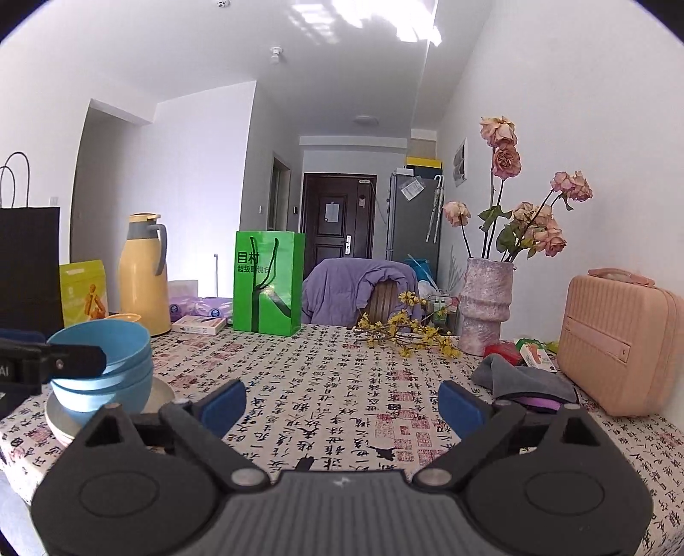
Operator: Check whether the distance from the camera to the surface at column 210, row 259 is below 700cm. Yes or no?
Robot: yes
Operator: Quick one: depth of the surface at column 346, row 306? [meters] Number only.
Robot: 1.454
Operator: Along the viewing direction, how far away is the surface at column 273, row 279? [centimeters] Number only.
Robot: 81.0
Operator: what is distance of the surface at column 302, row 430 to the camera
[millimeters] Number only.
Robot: 406
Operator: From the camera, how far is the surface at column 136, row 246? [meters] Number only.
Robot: 0.665
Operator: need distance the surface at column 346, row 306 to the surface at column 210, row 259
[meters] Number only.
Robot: 2.134
